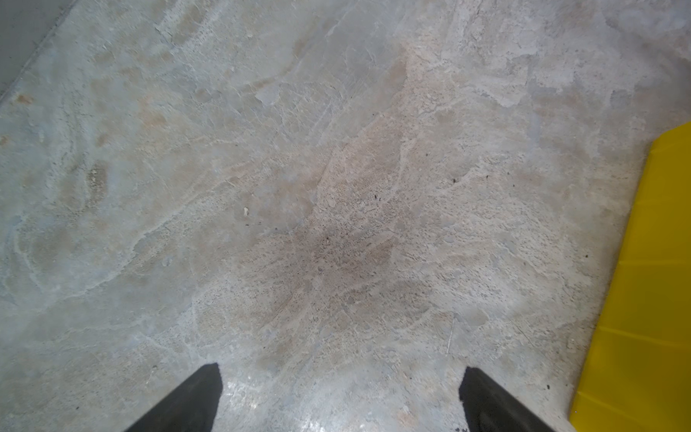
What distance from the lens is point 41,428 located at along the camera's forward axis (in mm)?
139

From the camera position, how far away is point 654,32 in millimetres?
215

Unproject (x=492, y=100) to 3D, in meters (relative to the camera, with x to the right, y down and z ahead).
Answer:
(0.109, -0.079, 0.192)

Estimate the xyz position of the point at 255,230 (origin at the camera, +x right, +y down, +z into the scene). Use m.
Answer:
(-0.057, 0.009, 0.164)

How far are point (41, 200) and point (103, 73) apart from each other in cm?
8.3

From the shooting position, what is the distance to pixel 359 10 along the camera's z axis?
19.4cm

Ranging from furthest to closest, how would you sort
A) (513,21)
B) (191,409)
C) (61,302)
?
(513,21) > (61,302) > (191,409)

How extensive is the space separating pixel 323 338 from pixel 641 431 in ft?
0.57

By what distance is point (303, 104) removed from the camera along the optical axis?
0.588 ft

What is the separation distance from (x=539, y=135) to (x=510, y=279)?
0.10m

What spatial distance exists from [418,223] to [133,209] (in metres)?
0.18

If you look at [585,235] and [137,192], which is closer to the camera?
[137,192]

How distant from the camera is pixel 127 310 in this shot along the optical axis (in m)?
0.15

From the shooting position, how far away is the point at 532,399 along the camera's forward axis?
16.3 cm

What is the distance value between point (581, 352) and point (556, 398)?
0.110 ft

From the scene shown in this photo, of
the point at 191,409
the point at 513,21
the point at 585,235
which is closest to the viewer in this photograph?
the point at 191,409

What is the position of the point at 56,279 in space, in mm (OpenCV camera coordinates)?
(-169, 35, 151)

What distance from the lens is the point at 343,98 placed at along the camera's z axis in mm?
182

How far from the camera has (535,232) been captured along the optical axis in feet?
0.59

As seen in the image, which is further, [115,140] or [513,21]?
[513,21]

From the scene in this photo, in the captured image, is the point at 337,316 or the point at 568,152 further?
the point at 568,152

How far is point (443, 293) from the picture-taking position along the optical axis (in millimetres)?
168

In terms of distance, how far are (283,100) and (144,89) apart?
0.294 ft
